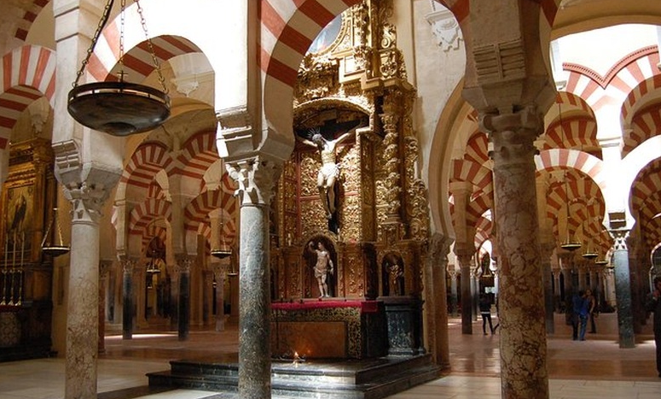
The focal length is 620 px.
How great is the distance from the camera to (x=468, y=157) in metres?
12.9

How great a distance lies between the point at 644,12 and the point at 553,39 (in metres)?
1.09

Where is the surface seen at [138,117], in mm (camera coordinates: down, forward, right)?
(-626, 4707, -1468)

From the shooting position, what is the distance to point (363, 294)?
786cm

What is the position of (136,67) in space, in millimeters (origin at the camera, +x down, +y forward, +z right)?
(-1298, 6087, -1914)

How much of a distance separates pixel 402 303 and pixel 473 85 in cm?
443

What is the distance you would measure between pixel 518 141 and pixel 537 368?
1.24 metres

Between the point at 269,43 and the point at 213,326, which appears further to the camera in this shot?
the point at 213,326

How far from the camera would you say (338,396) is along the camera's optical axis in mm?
5772

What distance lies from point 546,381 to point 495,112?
4.96 ft

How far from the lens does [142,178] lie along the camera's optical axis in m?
13.1

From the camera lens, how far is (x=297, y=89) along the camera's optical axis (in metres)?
8.55

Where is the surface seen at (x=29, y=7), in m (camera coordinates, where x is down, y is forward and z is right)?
(-2.39, 7.66, -3.75)

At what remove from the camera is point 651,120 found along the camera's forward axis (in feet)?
41.0

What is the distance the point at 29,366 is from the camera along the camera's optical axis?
9.12 meters

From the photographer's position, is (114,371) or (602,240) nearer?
(114,371)

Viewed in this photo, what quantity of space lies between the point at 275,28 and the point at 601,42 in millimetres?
7399

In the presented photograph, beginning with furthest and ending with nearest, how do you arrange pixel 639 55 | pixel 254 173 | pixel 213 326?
pixel 213 326 → pixel 639 55 → pixel 254 173

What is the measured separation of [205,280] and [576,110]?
11.8 m

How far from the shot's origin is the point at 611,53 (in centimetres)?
1025

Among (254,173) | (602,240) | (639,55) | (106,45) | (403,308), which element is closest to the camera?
(254,173)

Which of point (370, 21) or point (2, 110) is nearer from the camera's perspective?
point (2, 110)

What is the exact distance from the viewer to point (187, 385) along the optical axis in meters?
6.81
